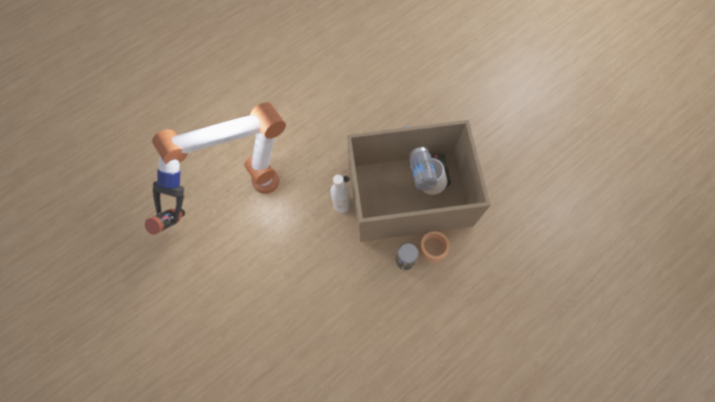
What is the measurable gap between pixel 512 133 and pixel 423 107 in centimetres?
35.1

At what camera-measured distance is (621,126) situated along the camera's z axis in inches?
63.73

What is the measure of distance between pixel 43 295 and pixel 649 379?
196.9 cm

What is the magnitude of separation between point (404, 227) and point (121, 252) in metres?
0.981

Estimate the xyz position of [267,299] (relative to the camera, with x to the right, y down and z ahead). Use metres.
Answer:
(-0.299, 0.328, 1.410)

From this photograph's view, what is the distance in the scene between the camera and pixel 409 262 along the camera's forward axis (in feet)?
4.348

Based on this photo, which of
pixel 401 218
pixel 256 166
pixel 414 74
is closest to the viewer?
pixel 401 218

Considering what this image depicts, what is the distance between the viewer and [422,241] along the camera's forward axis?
1.423 m

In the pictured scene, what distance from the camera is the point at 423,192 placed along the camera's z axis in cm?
153.3

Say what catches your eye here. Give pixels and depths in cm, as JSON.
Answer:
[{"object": "jar", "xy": [422, 169], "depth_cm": 132.1}, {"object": "bottle", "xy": [340, 194], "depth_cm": 136.9}]

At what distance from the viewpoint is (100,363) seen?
134.8cm

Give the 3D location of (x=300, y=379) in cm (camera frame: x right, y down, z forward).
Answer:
(-17.8, 55.4, 132.3)

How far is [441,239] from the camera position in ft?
4.783

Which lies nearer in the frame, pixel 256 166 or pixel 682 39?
pixel 256 166

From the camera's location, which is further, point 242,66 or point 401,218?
point 242,66

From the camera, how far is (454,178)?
1.550 meters

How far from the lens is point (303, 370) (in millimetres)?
1332

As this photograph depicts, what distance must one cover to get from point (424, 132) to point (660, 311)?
958 mm
